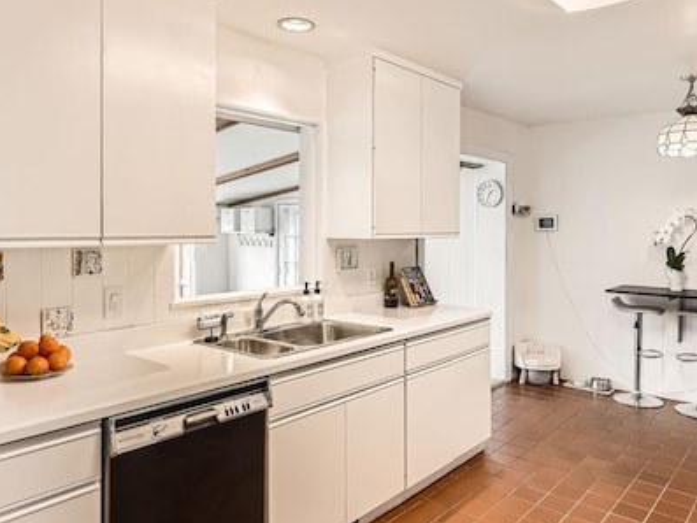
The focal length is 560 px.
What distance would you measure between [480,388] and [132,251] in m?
2.20

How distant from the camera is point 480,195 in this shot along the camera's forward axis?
5.23m

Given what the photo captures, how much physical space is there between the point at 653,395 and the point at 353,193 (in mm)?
3308

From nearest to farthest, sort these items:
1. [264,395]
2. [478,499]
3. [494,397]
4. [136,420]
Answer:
[136,420] → [264,395] → [478,499] → [494,397]

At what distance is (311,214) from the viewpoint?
10.7 feet

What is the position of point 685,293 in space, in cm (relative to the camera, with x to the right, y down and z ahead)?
(261, 25, 419)

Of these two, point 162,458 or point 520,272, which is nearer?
point 162,458

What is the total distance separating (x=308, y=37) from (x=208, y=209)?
3.75 ft

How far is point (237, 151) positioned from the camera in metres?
3.06

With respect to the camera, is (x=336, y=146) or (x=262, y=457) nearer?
(x=262, y=457)

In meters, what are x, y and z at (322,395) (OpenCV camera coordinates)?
(-0.11, 0.57, 2.43)

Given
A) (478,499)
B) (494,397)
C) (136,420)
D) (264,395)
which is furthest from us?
(494,397)

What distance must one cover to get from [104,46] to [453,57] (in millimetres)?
1899

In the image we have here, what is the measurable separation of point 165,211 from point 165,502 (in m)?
1.01

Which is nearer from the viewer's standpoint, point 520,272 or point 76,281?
point 76,281

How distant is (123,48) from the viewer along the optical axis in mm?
1980

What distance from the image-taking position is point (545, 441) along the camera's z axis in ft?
12.4

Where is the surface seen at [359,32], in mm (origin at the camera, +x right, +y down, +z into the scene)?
(55, -1151, 2724)

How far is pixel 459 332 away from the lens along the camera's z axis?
329 cm

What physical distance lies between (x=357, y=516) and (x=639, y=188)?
363 centimetres

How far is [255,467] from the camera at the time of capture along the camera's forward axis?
2.17 meters

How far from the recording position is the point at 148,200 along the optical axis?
2092 mm

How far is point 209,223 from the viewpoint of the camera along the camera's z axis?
2.28m
